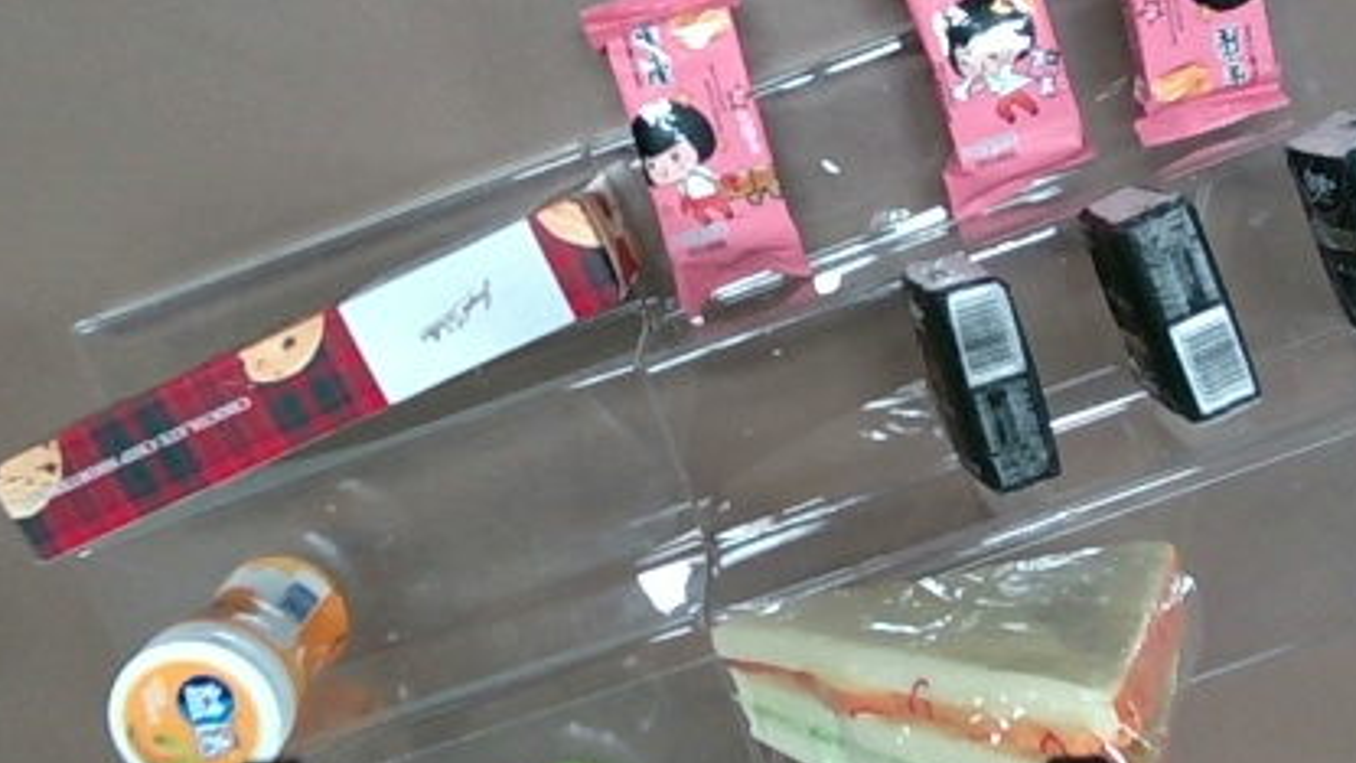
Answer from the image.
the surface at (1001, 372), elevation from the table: 14.4 cm
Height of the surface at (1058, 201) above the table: 5.0 cm
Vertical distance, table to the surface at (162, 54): 0.0 cm
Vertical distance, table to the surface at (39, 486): 11.2 cm
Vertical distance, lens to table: 54.4 cm
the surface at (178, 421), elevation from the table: 11.2 cm
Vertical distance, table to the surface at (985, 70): 6.8 cm
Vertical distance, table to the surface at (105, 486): 11.1 cm
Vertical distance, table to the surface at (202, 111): 0.0 cm
